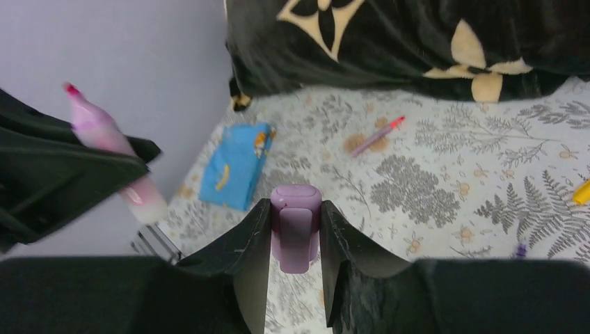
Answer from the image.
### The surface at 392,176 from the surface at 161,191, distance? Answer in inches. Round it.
The surface at 161,191 lies at a distance from the surface at 392,176 of about 22 in.

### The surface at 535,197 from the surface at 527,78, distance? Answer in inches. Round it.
The surface at 527,78 lies at a distance from the surface at 535,197 of about 6 in.

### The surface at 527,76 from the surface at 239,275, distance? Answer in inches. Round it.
The surface at 239,275 lies at a distance from the surface at 527,76 of about 17 in.

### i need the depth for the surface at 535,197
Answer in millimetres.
The camera is separated from the surface at 535,197 by 338 mm.

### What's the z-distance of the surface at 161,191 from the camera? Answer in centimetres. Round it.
The distance between the lens and the surface at 161,191 is 74 cm.

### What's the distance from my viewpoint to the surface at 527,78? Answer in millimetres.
Along the camera's viewing axis, the surface at 527,78 is 363 mm out.

